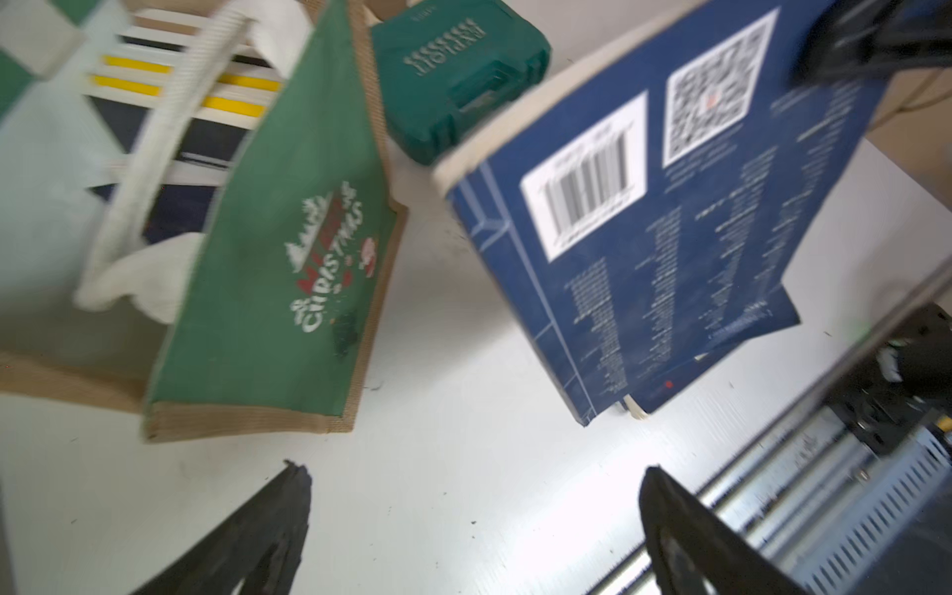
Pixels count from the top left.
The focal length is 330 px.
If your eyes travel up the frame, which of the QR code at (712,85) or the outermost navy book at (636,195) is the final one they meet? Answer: The QR code.
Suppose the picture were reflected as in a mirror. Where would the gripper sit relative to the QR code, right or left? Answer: Right.
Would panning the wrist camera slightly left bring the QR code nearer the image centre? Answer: No.
